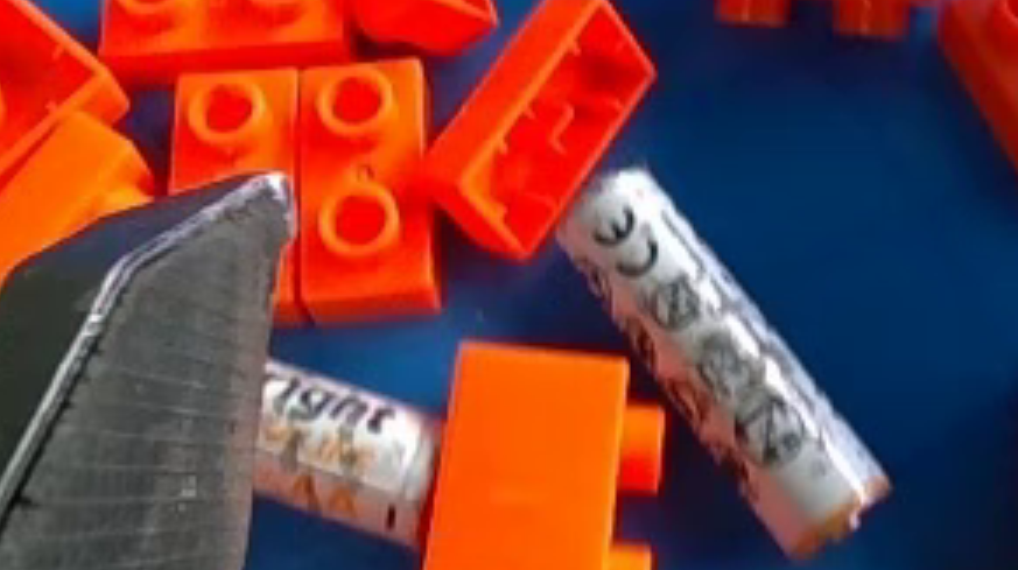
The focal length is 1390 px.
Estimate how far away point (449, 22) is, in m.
0.173
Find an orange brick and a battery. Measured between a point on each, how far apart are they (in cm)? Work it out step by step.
Orange brick: pixel (522, 501), depth ≈ 13.9 cm
Battery: pixel (725, 361), depth ≈ 14.7 cm
Gap across the image ≈ 2.4 cm
Depth gap = 14.7 - 13.9 = 0.8 cm
Distance = √(gap across the image² + depth gap²) = √(2.4² + 0.8²) = 2.5 cm
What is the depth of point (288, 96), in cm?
16.5
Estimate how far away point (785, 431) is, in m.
0.144
